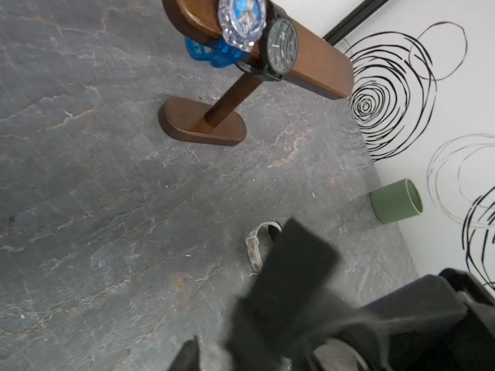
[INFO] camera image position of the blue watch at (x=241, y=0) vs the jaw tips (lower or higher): Higher.
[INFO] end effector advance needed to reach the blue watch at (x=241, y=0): 16.2 cm.
